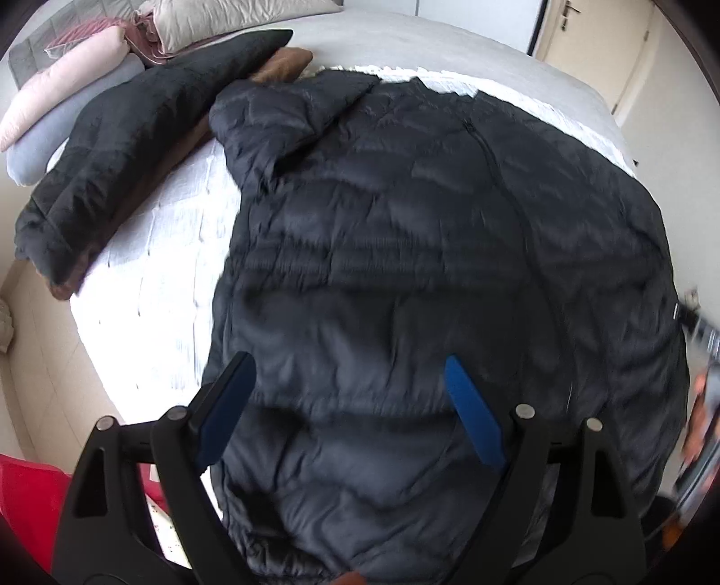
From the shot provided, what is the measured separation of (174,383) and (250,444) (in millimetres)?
99

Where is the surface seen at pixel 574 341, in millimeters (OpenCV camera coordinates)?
(194, 47, 178)

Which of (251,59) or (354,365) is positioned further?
(251,59)

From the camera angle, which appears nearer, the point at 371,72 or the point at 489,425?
the point at 489,425

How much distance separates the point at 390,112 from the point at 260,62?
256 millimetres

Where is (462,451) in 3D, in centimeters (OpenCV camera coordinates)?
(7.4, 10.9, 14.9)

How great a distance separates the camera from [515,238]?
0.784ft

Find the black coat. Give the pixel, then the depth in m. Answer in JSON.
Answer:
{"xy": [428, 251], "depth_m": 0.212}

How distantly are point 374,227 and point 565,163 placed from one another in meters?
0.34

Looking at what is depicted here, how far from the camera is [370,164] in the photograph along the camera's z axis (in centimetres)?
24.6

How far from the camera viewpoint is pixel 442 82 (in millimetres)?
412

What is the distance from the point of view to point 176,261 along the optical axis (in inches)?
9.70

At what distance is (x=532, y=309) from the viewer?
0.21 meters

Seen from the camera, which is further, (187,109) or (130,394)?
(187,109)

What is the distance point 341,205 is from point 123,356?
26.0 centimetres

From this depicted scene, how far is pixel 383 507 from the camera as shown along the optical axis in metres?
0.13

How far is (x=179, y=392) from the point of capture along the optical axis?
0.19 m

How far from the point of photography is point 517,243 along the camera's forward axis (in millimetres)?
237

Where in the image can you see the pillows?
(216,17)

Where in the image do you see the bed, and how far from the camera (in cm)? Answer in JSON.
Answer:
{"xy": [149, 288], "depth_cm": 23.2}
